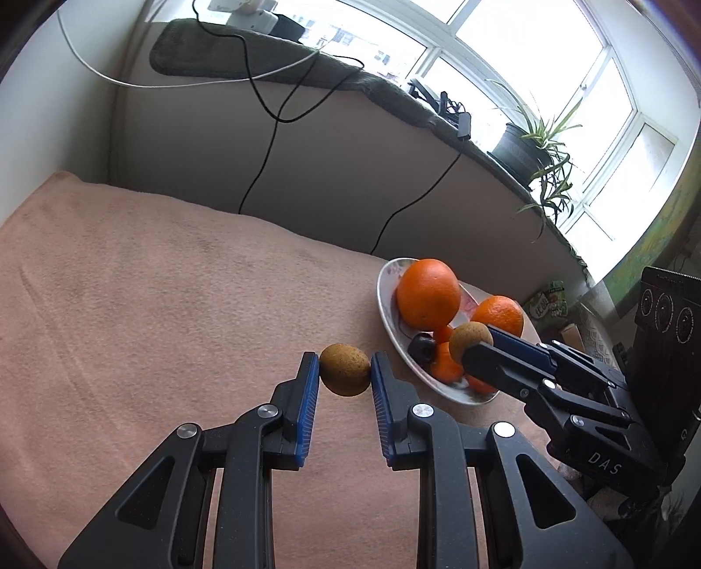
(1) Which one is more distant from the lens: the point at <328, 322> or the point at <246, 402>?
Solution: The point at <328, 322>.
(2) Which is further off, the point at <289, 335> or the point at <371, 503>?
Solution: The point at <289, 335>.
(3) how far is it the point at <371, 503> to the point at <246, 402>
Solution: About 10.6 centimetres.
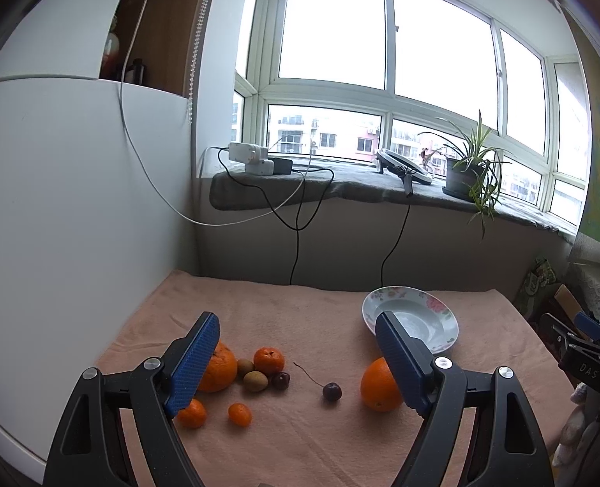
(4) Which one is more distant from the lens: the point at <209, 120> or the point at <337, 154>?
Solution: The point at <337, 154>.
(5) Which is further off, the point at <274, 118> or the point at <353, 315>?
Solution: The point at <274, 118>.
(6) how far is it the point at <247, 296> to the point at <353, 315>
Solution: About 19.9 centimetres.
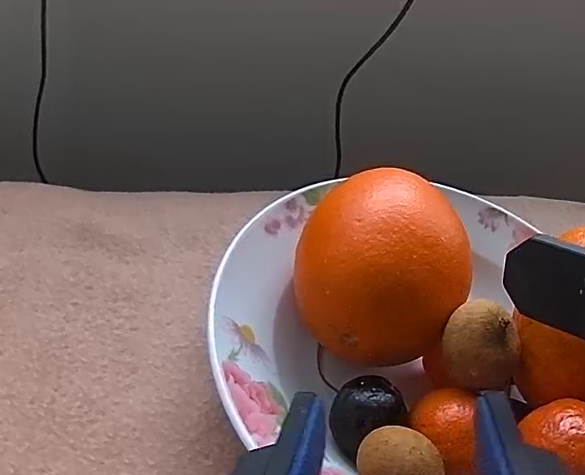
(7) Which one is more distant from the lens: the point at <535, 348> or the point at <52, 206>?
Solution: The point at <52, 206>.
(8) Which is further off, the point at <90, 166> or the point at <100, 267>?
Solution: The point at <90, 166>.
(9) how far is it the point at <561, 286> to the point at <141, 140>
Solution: About 34.0 centimetres.
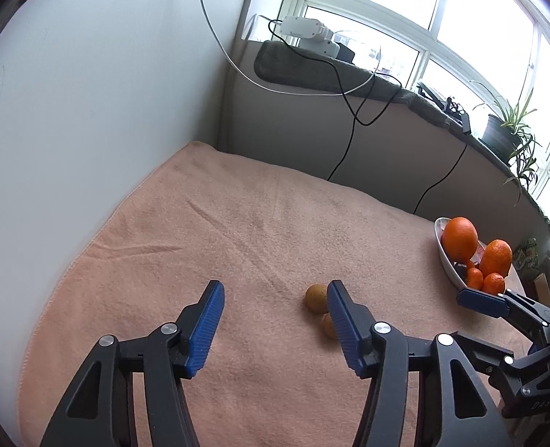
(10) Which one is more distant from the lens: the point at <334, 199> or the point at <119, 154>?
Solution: The point at <334, 199>.
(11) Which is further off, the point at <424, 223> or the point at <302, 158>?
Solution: The point at <302, 158>.
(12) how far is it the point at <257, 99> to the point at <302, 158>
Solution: About 15.7 centimetres.
